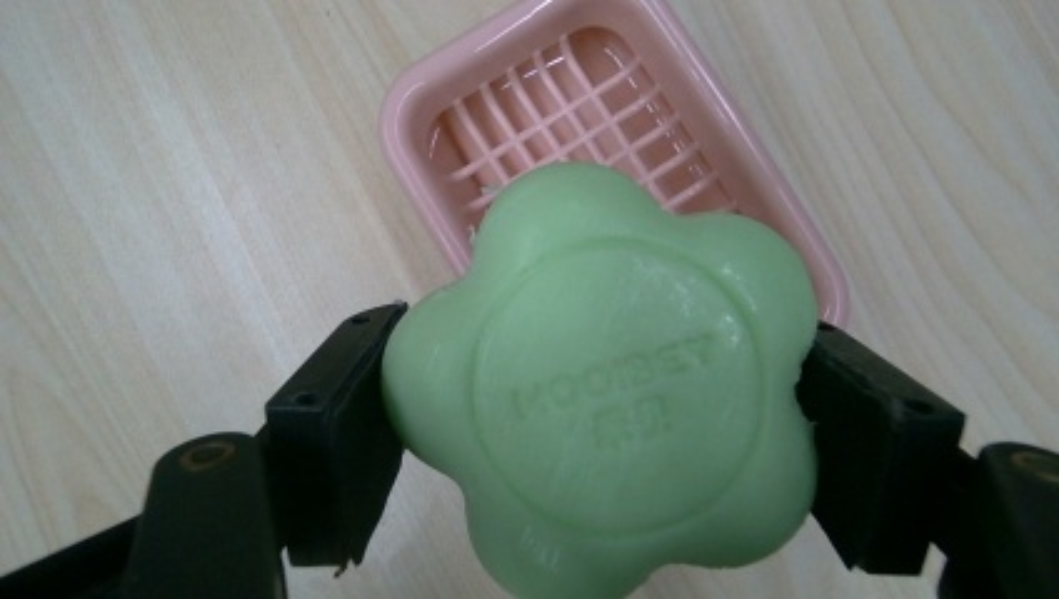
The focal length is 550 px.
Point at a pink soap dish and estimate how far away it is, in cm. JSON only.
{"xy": [578, 81], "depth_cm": 15.3}
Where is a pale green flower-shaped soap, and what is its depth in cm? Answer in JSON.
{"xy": [590, 370], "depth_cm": 6.8}
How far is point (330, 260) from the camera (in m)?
0.170
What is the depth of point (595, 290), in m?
0.067
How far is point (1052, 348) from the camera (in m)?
0.172
